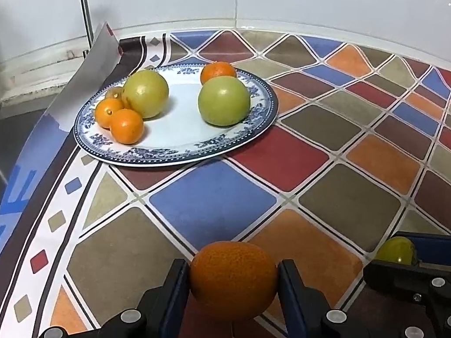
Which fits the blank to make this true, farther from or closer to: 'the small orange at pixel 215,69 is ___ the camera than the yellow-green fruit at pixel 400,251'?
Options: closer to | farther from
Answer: farther from
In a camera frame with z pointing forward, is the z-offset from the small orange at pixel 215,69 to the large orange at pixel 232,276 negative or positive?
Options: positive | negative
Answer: negative
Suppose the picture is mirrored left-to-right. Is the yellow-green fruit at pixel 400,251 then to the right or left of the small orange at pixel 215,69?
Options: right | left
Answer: left
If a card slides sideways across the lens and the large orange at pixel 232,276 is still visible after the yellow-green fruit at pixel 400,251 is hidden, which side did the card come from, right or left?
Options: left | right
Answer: right
